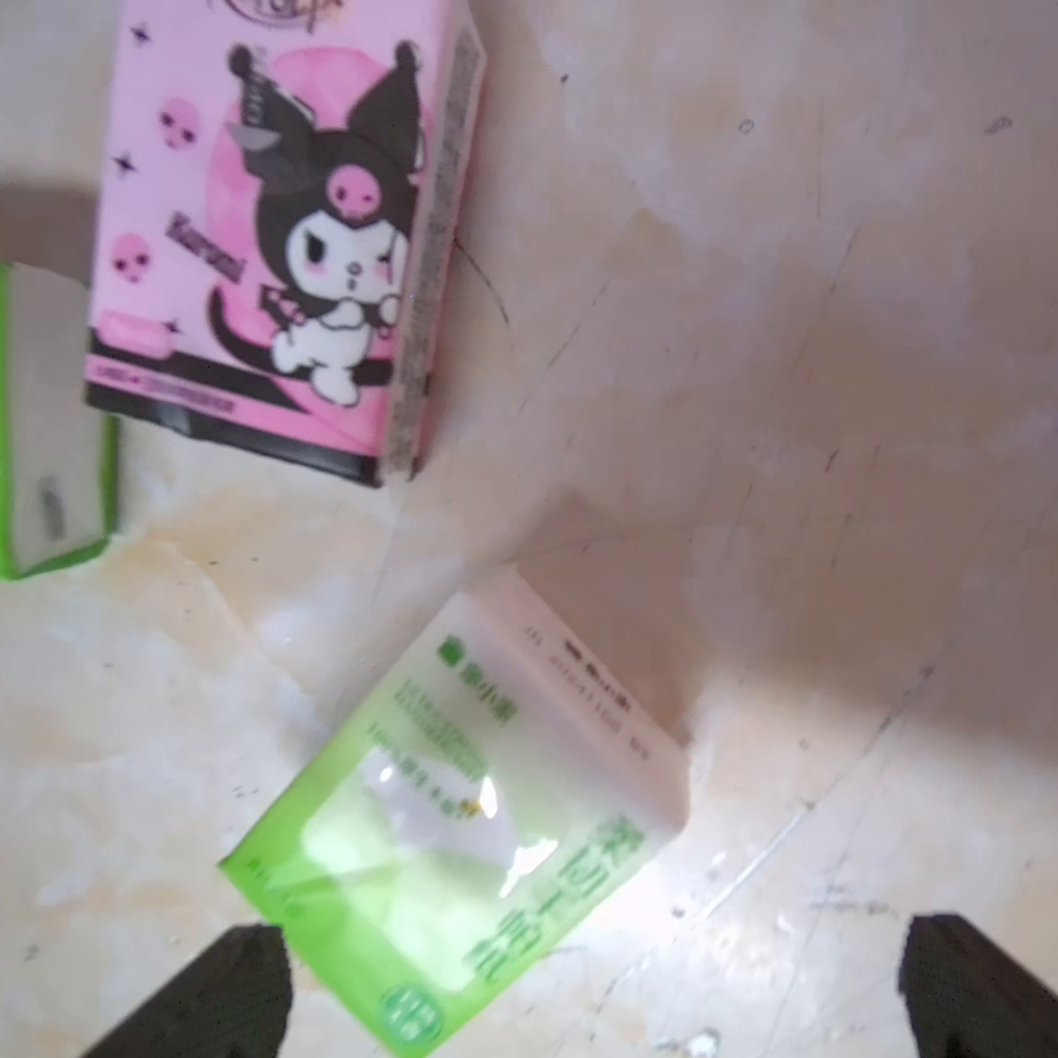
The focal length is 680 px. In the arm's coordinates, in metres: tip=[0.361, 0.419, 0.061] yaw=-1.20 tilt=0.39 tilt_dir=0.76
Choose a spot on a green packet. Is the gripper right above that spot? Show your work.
Green packet: at (491, 795)
Going straight down, the gripper lands at: (603, 908)
Gap right in the image ≈ -0.019 m
Gap up in the image ≈ 0.017 m
Image right, in the arm's axes = (cos(yaw), sin(yaw)) = (cos(-1.20), sin(-1.20)) = (0.362, -0.932)
Image up, in the arm's axes = (-sin(yaw), cos(yaw)) = (0.932, 0.362)
Move = gap right × image right + gap up × image up = -0.019 × (0.362, -0.932) + 0.017 × (0.932, 0.362) = (0.009, 0.024) m
Goal = tip + move = (0.361, 0.419) + (0.009, 0.024) = (0.370, 0.443) m
Distance to move = √(0.009² + 0.024²) = 0.026 m
Lined up (within 0.02 m)? 0.026 ≥ 0.02, so no
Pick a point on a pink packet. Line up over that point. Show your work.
Pink packet: at (291, 118)
Going straight down, the gripper lands at: (603, 908)
Gap right in the image ≈ -0.048 m
Gap up in the image ≈ 0.115 m
Image right, in the arm's axes = (cos(yaw), sin(yaw)) = (cos(-1.20), sin(-1.20)) = (0.362, -0.932)
Image up, in the arm's axes = (-sin(yaw), cos(yaw)) = (0.932, 0.362)
Move = gap right × image right + gap up × image up = -0.048 × (0.362, -0.932) + 0.115 × (0.932, 0.362) = (0.090, 0.086) m
Goal = tip + move = (0.361, 0.419) + (0.090, 0.086) = (0.451, 0.505) m
Distance to move = √(0.090² + 0.086²) = 0.124 m
Lined up already (within 0.02 m)? 0.124 ≥ 0.02, so no
